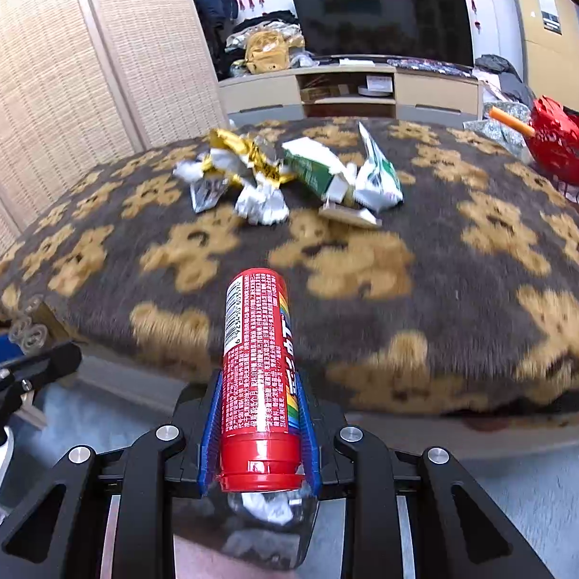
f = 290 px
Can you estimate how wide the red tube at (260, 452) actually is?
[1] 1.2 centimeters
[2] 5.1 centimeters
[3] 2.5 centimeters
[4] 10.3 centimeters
[3] 2.5 centimeters
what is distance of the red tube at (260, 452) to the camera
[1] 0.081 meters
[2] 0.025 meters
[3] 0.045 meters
[1] 0.081 meters
